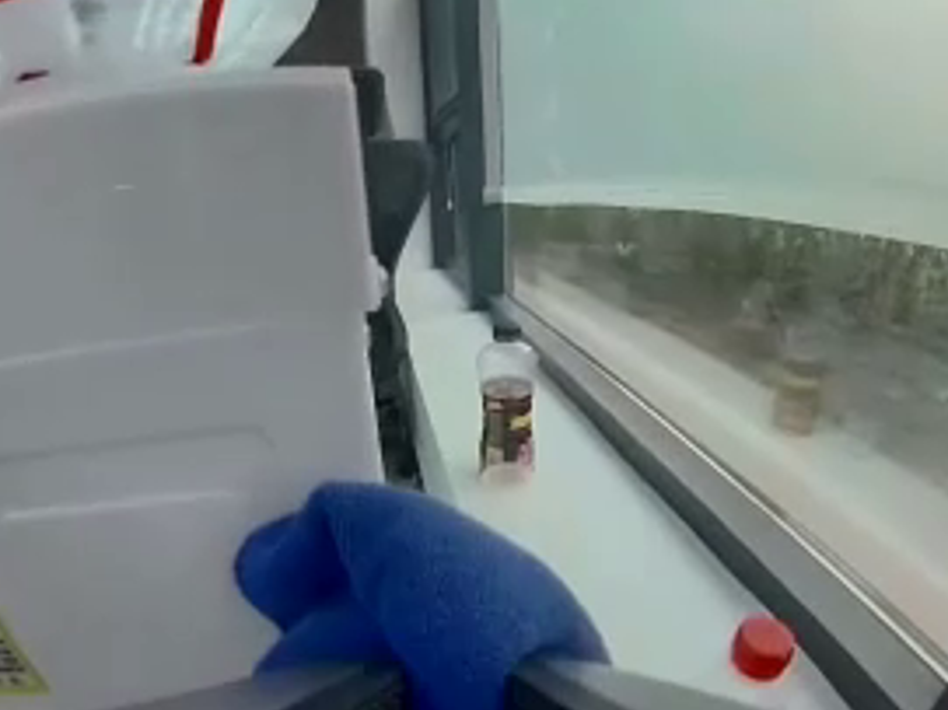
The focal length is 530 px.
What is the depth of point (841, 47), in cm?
39.0
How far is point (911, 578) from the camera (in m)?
0.481
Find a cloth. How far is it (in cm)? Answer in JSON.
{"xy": [407, 620], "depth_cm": 9.7}
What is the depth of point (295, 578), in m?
0.114
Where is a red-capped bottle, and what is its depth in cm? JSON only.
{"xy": [760, 648], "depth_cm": 23.9}
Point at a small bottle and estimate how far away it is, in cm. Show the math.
Position in the image: (508, 403)
Edges: (507, 337), (507, 473)
Apparent size = 473 - 337 = 136 px
Physical size ≈ 20.7 cm
Distance = focal length × physical size / apparent size = 530 × 20.7 / 136 = 80.7 cm
